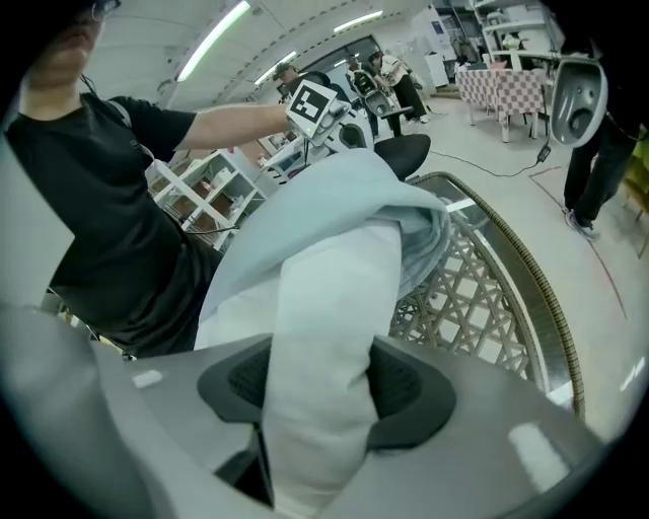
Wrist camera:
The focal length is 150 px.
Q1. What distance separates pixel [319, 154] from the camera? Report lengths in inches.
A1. I'd say 52.1 in.

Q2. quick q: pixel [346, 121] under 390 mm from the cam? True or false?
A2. true

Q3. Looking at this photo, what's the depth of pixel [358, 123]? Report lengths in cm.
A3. I'd estimate 22.5 cm.

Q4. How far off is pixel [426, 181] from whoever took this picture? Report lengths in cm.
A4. Roughly 29.0 cm.

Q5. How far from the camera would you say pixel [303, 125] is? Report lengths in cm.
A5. Somewhere near 20.8 cm.

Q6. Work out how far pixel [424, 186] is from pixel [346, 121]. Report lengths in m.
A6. Best guess: 0.218 m.

